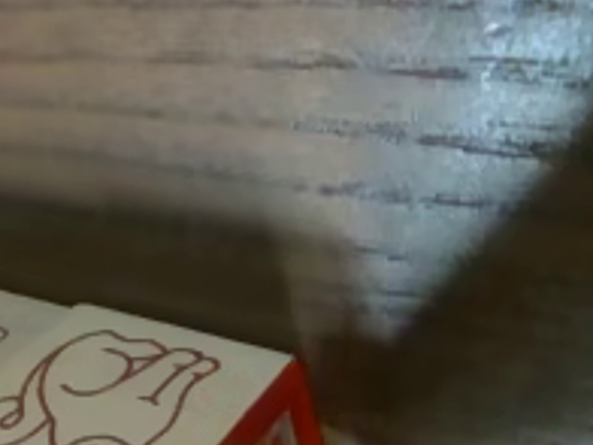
> Say the depth of the surface at (237, 401). Reply in plain English.
Approximately 95 mm.
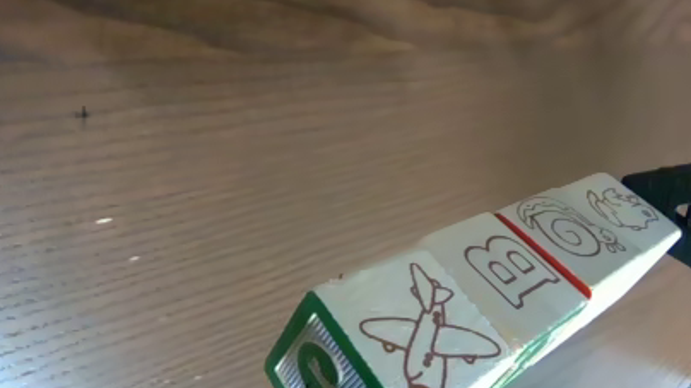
> Say the depth of the surface at (486, 151). Reply in plain English.
Approximately 339 mm.
